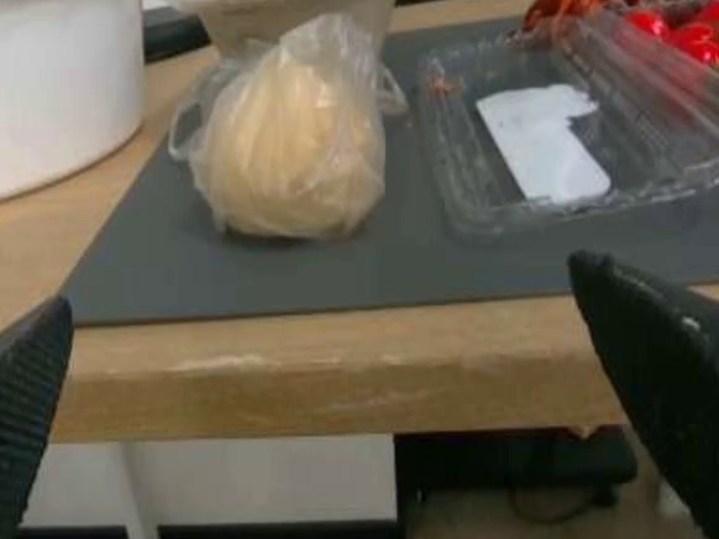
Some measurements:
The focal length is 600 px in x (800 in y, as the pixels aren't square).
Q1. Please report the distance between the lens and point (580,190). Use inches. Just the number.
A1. 10.2

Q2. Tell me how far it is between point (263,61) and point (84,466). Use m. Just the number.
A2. 0.972

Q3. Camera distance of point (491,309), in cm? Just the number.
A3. 21.3

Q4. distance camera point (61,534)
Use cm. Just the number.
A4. 109.0

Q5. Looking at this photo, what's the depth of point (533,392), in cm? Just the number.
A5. 19.7

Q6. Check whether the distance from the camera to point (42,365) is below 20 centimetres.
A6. Yes

